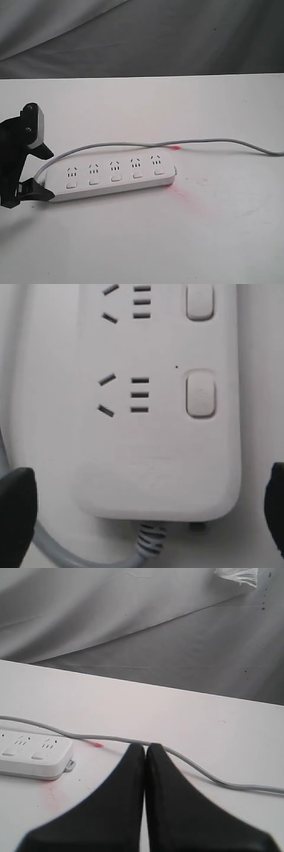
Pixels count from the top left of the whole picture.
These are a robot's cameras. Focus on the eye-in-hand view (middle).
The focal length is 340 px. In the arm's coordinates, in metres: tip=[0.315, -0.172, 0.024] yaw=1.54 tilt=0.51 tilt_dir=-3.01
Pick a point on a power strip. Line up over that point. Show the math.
Power strip: pixel (159, 470)
Where the gripper would land: (155, 499)
Gap right in the picture: about 0.002 m
Gap up in the picture: about 0.011 m
Picture right, in the arm's axes = (cos(yaw), sin(yaw)) = (cos(1.54), sin(1.54)) = (0.031, 1.000)
Picture up, in the arm's axes = (-sin(yaw), cos(yaw)) = (-1.000, 0.031)
Move = gap right * picture right + gap up * picture up = 0.002 * (0.031, 1.000) + 0.011 * (-1.000, 0.031) = (-0.011, 0.002) m
Goal = tip + move = (0.315, -0.172) + (-0.011, 0.002) = (0.304, -0.170) m
Length of the move = sqrt((-0.011)^2 + 0.002^2) = 0.011 m
Lined up before moving (within 0.02 m)? 0.011 < 0.02, so yes
